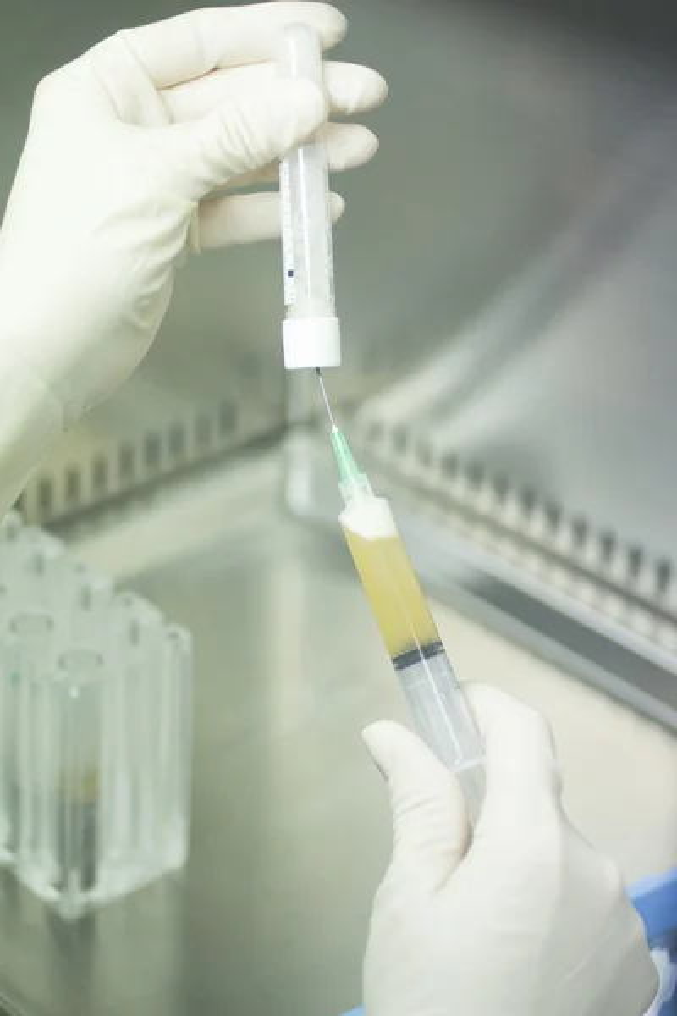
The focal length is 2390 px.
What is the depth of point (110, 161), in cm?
75.5
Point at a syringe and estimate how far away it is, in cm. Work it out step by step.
Pixel: (408, 625)
Opposite edges: (320, 378), (476, 815)
Size in the image = √((476 - 320)² + (815 - 378)²) = 464 px
Real size ≈ 14.3 cm
Distance = focal length × real size / size in the image = 2390 × 14.3 / 464 = 73.7 cm
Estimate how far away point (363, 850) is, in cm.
93.6
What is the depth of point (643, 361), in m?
0.977
